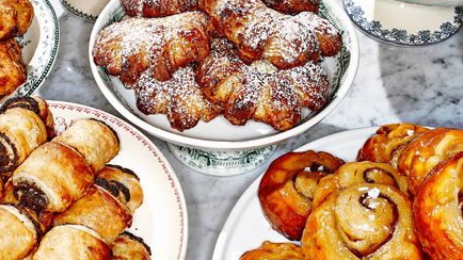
Q1. Checking: how far is the white ceramic plate at (x=221, y=126) from my camera right now?
A1. Maybe 95 cm.

Q2. Say the depth of the cinnamon roll at (x=445, y=150).
A2. About 73 cm.

